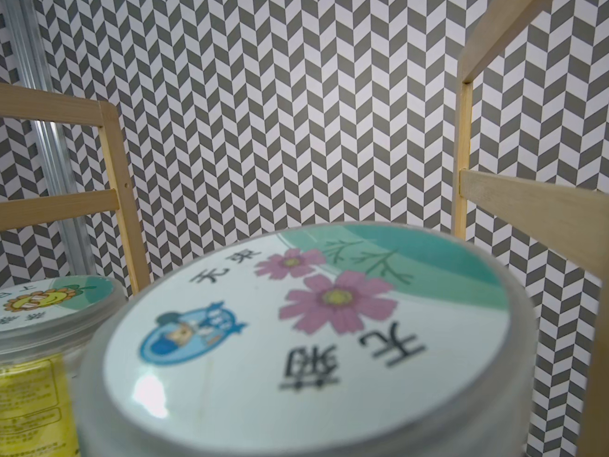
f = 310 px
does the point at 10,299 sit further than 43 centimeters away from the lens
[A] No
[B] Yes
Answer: [A]
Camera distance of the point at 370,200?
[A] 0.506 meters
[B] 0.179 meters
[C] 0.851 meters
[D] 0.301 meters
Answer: [A]
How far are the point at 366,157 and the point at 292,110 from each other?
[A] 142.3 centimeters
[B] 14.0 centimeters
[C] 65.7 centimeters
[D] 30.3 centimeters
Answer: [B]
